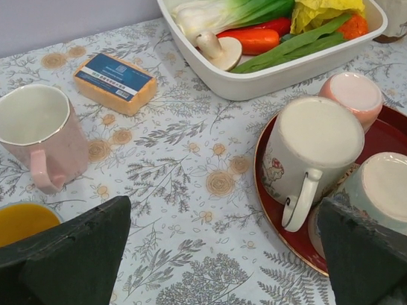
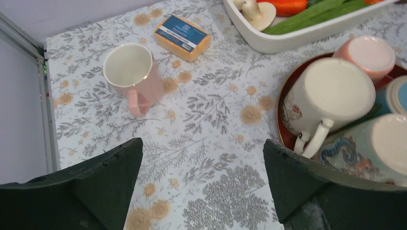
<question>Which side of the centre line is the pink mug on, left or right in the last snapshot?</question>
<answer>Right</answer>
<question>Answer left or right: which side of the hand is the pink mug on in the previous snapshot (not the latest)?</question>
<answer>Left</answer>
